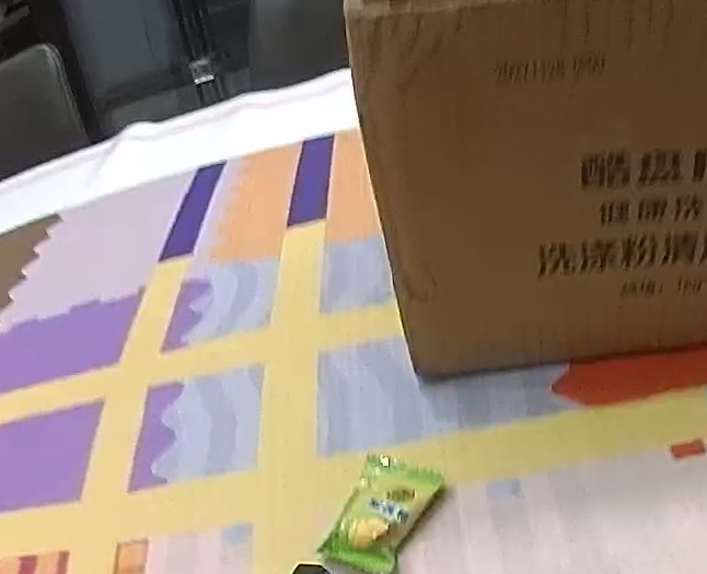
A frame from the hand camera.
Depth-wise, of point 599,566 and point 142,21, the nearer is point 599,566.
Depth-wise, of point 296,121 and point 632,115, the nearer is point 632,115.
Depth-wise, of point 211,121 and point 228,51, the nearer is point 211,121.
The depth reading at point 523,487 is 22.2cm.
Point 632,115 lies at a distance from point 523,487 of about 13.2cm.
